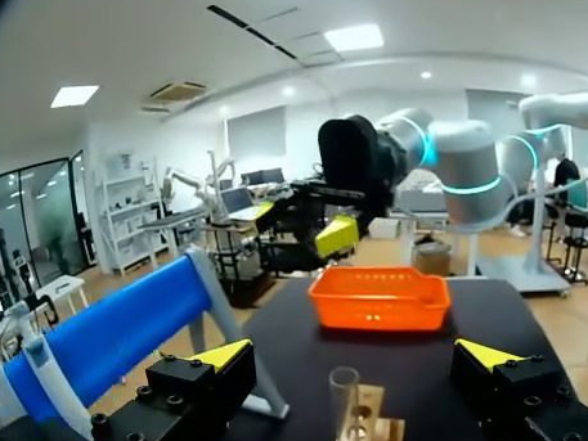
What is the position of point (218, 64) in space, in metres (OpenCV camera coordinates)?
(-1.083, -2.014, 3.065)

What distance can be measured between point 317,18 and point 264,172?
4.012m

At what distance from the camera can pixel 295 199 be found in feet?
1.114

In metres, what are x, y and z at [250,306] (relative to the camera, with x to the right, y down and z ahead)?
(-0.396, 0.729, 2.264)

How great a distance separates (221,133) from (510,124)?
651.0cm

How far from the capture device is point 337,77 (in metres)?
3.958

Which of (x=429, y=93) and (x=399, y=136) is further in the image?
(x=429, y=93)

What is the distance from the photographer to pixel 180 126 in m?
5.326

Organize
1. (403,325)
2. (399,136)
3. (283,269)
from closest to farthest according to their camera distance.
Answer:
(399,136) → (403,325) → (283,269)

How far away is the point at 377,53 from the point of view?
3.127 meters

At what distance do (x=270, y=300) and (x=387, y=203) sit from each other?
543 millimetres

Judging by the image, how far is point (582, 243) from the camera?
1.398m

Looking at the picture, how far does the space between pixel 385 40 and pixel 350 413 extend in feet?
11.810

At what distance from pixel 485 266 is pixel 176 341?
274.2 cm

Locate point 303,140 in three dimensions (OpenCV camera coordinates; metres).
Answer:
(0.147, -1.700, 5.677)

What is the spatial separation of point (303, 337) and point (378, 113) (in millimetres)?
5156

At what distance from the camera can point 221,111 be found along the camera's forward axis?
5356 mm

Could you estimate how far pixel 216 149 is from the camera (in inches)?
251.13

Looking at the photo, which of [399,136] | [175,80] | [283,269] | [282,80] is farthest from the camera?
[282,80]

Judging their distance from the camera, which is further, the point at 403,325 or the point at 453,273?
the point at 453,273

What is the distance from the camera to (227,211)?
2341 mm

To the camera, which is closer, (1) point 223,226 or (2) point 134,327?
(2) point 134,327

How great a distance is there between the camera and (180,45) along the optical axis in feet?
7.452
